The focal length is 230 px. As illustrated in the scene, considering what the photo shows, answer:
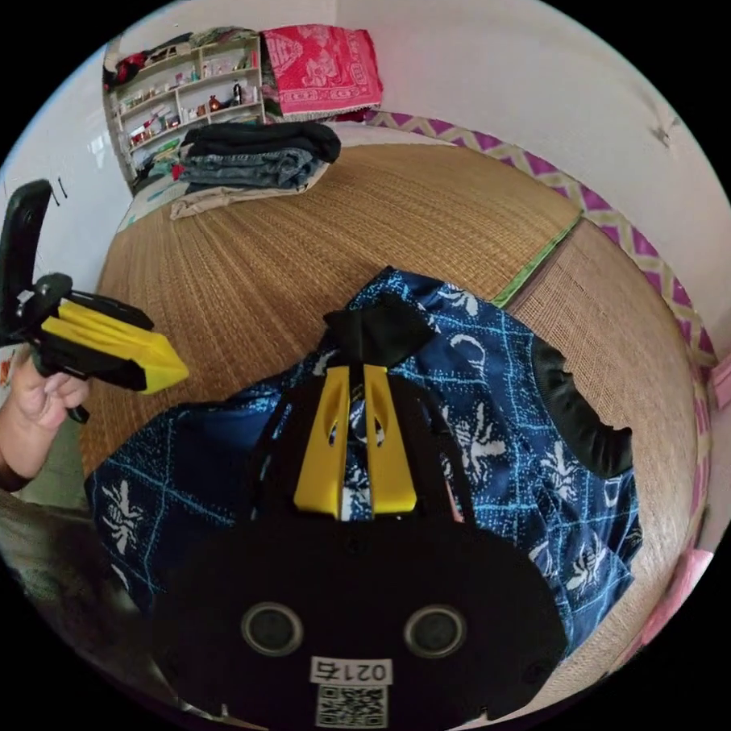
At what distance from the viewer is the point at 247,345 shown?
0.919 feet

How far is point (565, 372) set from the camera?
289mm

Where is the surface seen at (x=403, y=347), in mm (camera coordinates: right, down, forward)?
(44, -21, 265)

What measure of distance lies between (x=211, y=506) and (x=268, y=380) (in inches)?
5.92

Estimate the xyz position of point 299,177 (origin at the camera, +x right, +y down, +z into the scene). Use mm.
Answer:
(-179, -514, 489)

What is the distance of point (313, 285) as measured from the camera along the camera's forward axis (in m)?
0.338

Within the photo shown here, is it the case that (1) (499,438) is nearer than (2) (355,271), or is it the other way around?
(1) (499,438)

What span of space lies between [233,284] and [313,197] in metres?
0.382

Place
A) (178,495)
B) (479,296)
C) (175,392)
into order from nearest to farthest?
(178,495)
(175,392)
(479,296)

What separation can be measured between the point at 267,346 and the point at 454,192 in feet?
2.616

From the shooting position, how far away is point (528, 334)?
311mm

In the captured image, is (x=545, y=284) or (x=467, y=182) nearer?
(x=545, y=284)

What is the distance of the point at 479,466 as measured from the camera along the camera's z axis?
0.707 feet

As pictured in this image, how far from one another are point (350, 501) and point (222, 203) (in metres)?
0.817

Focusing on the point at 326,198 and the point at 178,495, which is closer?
the point at 178,495

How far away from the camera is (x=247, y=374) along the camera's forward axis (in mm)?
261

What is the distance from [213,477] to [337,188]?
0.738 metres

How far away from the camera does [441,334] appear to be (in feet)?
0.972

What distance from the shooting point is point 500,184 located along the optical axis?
805 millimetres

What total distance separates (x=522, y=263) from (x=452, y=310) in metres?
0.309

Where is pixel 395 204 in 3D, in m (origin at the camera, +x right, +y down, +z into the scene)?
(0.079, -0.422, 0.513)

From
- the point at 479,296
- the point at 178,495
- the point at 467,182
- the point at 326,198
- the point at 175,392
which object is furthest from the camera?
the point at 467,182

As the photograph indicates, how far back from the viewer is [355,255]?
383mm
